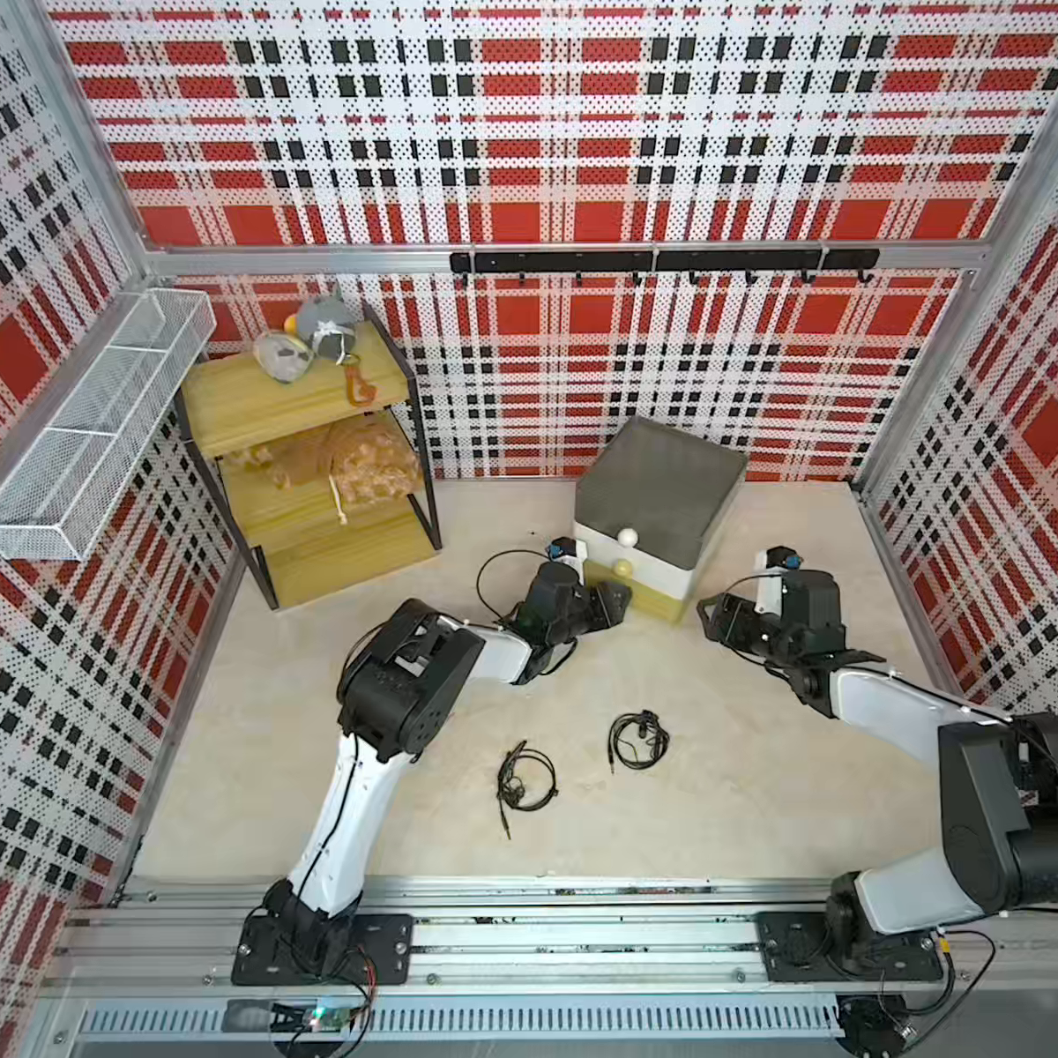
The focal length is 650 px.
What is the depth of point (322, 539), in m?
1.141
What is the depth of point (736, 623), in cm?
83.7
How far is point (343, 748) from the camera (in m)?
0.614
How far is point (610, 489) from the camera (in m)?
0.934
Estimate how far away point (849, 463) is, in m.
1.245
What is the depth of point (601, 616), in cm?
92.9
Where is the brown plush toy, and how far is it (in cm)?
(367, 460), 89.9 cm
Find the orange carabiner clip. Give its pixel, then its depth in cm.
(368, 395), 87.0 cm
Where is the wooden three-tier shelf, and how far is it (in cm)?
(317, 488), 96.8 cm
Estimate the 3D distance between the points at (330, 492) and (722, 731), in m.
0.668
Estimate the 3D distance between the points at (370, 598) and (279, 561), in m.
0.180
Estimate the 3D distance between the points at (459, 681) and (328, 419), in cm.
42.7
